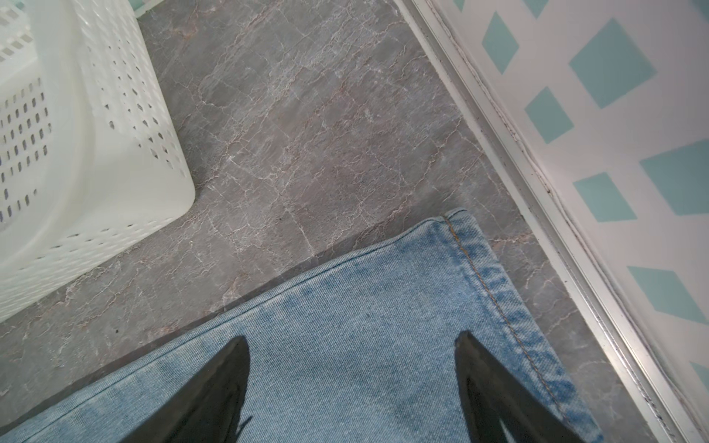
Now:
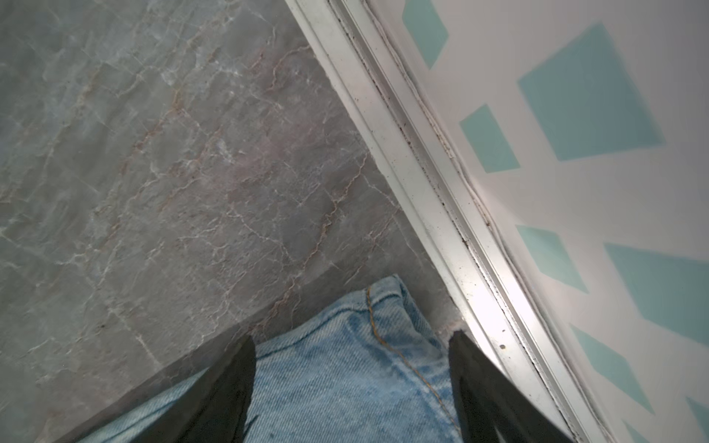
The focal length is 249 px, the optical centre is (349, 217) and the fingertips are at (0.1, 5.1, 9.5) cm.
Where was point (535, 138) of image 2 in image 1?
[583, 101]
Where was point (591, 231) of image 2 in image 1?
[628, 157]
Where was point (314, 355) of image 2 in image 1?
[406, 251]
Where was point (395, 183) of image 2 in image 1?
[480, 136]
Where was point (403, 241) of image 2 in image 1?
[485, 175]
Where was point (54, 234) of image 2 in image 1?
[260, 161]
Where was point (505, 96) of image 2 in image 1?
[560, 75]
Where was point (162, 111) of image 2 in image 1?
[333, 92]
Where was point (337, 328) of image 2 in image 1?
[424, 231]
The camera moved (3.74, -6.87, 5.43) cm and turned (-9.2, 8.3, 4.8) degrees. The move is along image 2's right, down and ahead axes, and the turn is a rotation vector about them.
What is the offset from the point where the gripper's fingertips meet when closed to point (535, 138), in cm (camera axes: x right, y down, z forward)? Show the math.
Match in image 1: (583, 101)
Lens distortion: small, but non-square pixels can throw off triangulation
Depth by eye ≈ 9.3 cm
Right of the camera ≈ 7.0 cm
Down from the camera ≈ -2.7 cm
From the fingertips = (right, down, depth) - fingertips = (7.0, -2.7, 9.3) - (0.1, 5.1, 9.5) = (6.9, -7.8, -0.2) cm
Is that point where the fingertips would close? no
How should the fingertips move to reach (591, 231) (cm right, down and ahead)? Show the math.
Match in image 1: (628, 157)
Lens distortion: small
Without the rotation = (628, 157) rotated by (9.2, -8.3, -4.8) degrees = (563, 104)
Parallax in y = 104 - 231 = -127 px
Pixels from centre = 104 - 217 = -113 px
Depth = (focal length * move down - pixels from centre * move ahead) / parallax = (249 * (-6.87) - (-113) * 5.43) / (-127) = (-1710.63 - (-613.59)) / (-127) = -1097.04 / (-127) = 8.6 cm
Right of the camera = (x - centre x) * depth / focal length = (591 - 349) * 8.6 / 249 = 8.4 cm
Down from the camera = (y - centre y) * depth / focal length = (231 - 217) * 8.6 / 249 = 0.5 cm
From the fingertips = (right, down, depth) - fingertips = (8.4, 0.5, 8.6) - (0.1, 5.1, 9.5) = (8.3, -4.6, -0.9) cm
Is that point where the fingertips would close? no
